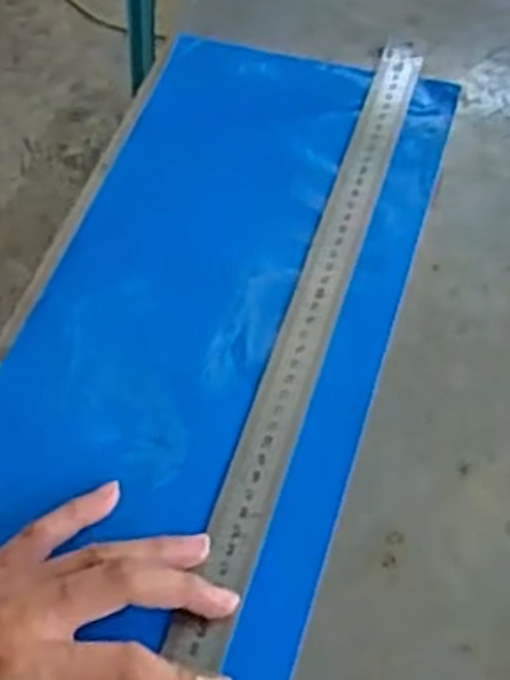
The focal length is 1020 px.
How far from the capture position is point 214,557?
485 millimetres

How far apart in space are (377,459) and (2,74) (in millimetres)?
1540

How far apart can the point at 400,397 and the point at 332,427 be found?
0.131 ft

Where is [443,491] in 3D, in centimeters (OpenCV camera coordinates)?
(9.2, 7.4, 49.8)

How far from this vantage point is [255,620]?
46.8 cm

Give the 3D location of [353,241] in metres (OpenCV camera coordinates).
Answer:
(0.058, -0.058, 0.596)

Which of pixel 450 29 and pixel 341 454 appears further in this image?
pixel 450 29

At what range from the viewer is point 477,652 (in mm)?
455

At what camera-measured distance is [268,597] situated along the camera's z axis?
0.47 metres

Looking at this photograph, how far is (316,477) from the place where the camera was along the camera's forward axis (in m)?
0.51

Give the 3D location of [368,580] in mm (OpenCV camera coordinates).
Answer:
(53, 111, 476)

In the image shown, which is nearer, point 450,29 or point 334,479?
point 334,479

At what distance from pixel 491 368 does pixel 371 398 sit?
0.07 meters

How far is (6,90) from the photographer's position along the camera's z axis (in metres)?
1.82

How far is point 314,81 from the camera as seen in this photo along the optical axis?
68.7cm

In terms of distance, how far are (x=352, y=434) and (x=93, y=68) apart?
1463mm

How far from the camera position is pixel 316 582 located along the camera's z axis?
0.48 m

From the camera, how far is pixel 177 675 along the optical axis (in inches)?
17.26

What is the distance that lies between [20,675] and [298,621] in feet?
0.41

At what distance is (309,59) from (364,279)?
0.20 m
